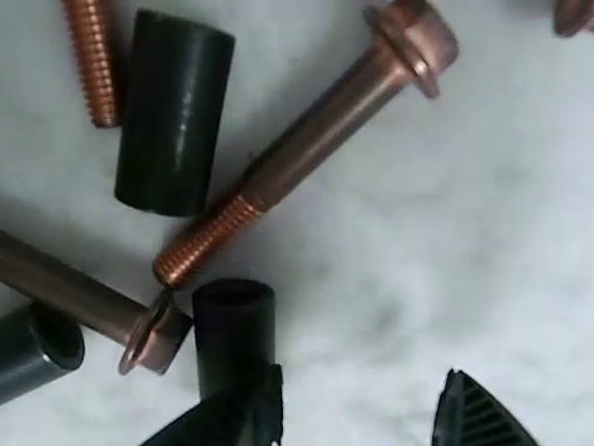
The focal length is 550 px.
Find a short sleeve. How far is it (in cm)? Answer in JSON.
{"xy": [235, 332], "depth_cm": 11.4}
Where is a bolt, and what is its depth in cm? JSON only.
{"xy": [310, 135], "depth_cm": 10.3}
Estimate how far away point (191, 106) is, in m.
0.10
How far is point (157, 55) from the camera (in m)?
0.09
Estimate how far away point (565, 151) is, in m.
0.12
